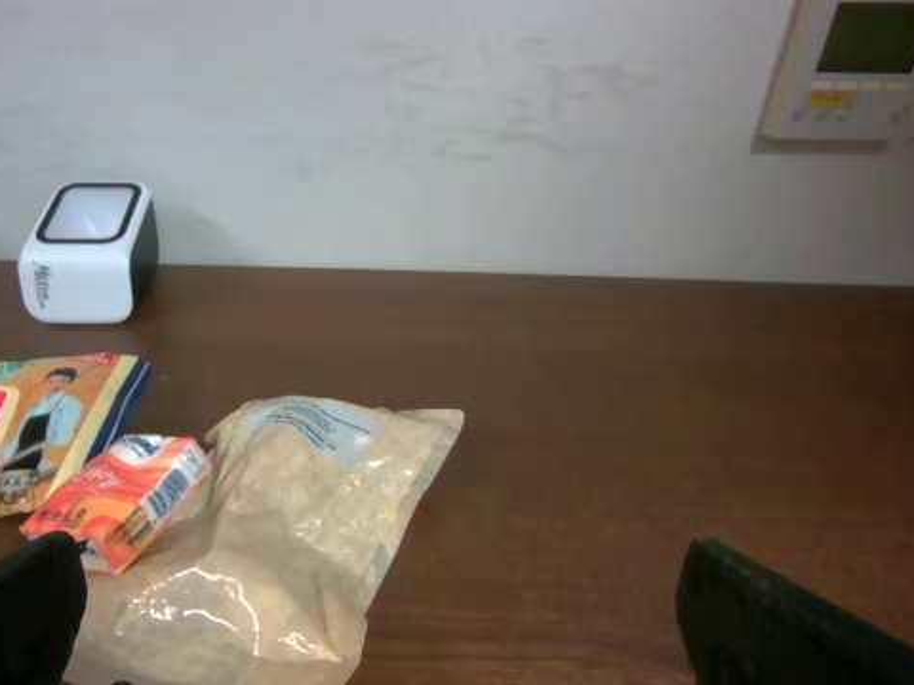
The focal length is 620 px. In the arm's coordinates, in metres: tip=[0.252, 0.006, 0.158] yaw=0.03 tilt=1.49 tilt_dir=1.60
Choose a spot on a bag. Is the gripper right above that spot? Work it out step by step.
Bag: pixel (299, 505)
Going straight down, the gripper lands: below the image
Offset right in the image ≈ -0.039 m
Offset up in the image ≈ 0.162 m
Image right, in the arm's axes = (cos(yaw), sin(yaw)) = (cos(0.03), sin(0.03)) = (1.000, 0.030)
Image up, in the arm's axes = (-sin(yaw), cos(yaw)) = (-0.030, 1.000)
Move = offset right × image right + offset up × image up = -0.039 × (1.000, 0.030) + 0.162 × (-0.030, 1.000) = (-0.044, 0.161) m
Goal = tip + move = (0.252, 0.006) + (-0.044, 0.161) = (0.208, 0.167) m
Length of the move = √((-0.044)² + 0.161²) = 0.167 m
Lined up (within 0.02 m)? 0.167 ≥ 0.02, so no
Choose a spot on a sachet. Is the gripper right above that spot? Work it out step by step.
Sachet: pixel (122, 499)
Going straight down, the gripper lands: below the image
Offset right in the image ≈ -0.116 m
Offset up in the image ≈ 0.143 m
Image right, in the arm's axes = (cos(yaw), sin(yaw)) = (cos(0.03), sin(0.03)) = (1.000, 0.030)
Image up, in the arm's axes = (-sin(yaw), cos(yaw)) = (-0.030, 1.000)
Move = offset right × image right + offset up × image up = -0.116 × (1.000, 0.030) + 0.143 × (-0.030, 1.000) = (-0.120, 0.140) m
Goal = tip + move = (0.252, 0.006) + (-0.120, 0.140) = (0.132, 0.146) m
Length of the move = √((-0.120)² + 0.140²) = 0.184 m
Lined up (within 0.02 m)? 0.184 ≥ 0.02, so no
